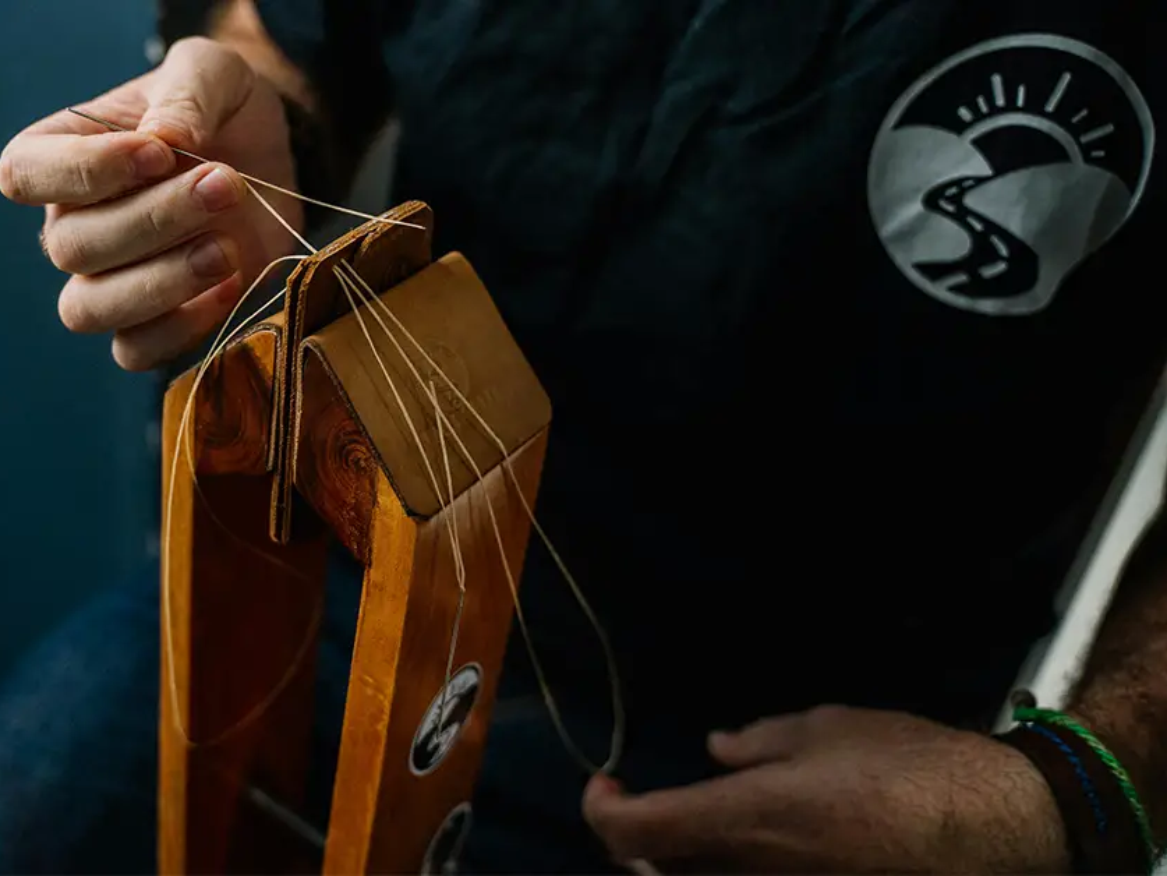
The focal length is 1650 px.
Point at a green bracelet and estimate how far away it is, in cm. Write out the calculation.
Position in the image: (1102, 756)
Edges: (1024, 706), (1153, 862)
Apparent span = √((1153 - 1024)² + (862 - 706)²) = 202 px
Physical span ≈ 7.8 cm
Depth = focal length × physical span / apparent span = 1650 × 7.8 / 202 = 63.7 cm
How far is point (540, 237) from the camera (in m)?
0.69
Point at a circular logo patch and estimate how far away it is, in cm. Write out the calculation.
Position in the image: (1010, 172)
Edges: (898, 268), (1120, 67)
Apparent span = √((1120 - 898)² + (268 - 67)²) = 299 px
Physical span ≈ 11.3 cm
Depth = focal length × physical span / apparent span = 1650 × 11.3 / 299 = 62.4 cm
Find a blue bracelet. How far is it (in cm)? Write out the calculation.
Position in the image: (1077, 773)
Edges: (1036, 724), (1106, 829)
Apparent span = √((1106 - 1036)² + (829 - 724)²) = 126 px
Physical span ≈ 4.6 cm
Depth = focal length × physical span / apparent span = 1650 × 4.6 / 126 = 60.2 cm
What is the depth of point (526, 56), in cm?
66.5
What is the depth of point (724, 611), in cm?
74.6
